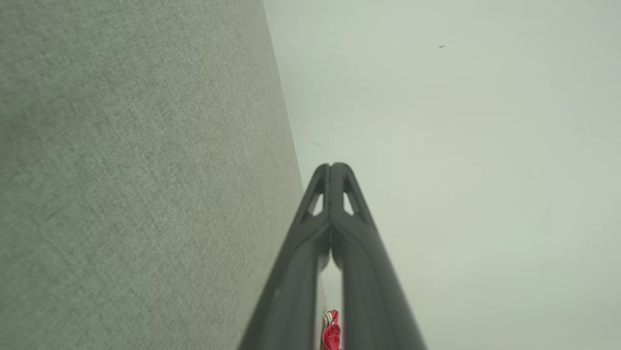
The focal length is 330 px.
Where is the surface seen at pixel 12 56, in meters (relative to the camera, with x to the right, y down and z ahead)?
(-0.118, -0.047, 0.127)

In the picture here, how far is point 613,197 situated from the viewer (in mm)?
501

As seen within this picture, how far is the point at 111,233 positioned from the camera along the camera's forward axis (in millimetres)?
171

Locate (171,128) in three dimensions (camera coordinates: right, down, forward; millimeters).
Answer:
(-93, -31, 219)

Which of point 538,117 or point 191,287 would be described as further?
point 538,117

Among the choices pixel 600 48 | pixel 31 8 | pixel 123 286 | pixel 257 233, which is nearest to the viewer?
pixel 31 8

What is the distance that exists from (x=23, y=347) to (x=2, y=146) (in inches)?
3.16

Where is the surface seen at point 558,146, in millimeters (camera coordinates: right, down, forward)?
(388, -45, 476)

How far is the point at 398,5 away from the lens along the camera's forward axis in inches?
16.82

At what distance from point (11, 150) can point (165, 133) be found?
0.296 ft

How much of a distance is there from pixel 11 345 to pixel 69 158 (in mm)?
79

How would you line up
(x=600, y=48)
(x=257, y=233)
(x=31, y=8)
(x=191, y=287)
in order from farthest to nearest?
(x=600, y=48) → (x=257, y=233) → (x=191, y=287) → (x=31, y=8)

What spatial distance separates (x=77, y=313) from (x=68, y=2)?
14.6cm

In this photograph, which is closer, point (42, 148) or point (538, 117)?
point (42, 148)

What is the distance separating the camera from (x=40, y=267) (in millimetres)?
138

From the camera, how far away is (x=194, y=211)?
0.238m

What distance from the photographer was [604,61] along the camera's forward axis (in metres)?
0.411

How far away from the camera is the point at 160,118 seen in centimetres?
20.8

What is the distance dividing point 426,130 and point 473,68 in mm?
112

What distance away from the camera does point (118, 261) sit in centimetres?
17.5

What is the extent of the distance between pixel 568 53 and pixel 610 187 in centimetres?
25.0

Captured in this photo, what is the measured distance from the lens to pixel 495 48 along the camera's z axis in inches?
16.76

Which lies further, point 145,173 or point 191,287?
point 191,287
